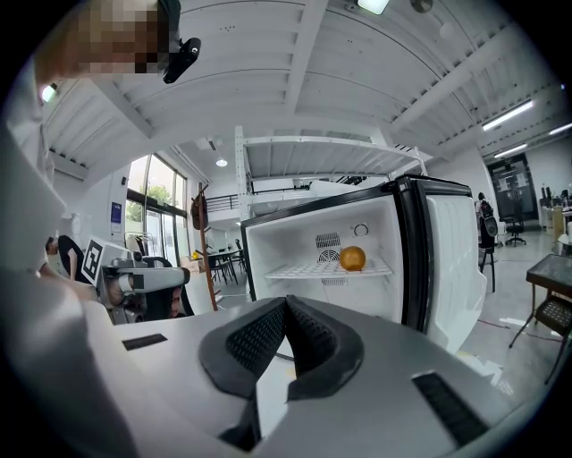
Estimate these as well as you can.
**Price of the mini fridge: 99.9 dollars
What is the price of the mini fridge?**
The mini fridge costs 99.9 dollars.

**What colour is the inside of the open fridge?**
White.

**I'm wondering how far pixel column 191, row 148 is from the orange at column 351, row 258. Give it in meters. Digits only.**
5.99

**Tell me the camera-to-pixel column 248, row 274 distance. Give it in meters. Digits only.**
0.39

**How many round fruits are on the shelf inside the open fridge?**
There is one round fruit on the shelf.

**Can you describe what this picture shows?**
A wide-angle view from a gripper shows a small open fridge with a round orange item on its shelf, in a large bright room with a white ceiling.

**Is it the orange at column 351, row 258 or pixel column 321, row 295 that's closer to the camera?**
orange at column 351, row 258

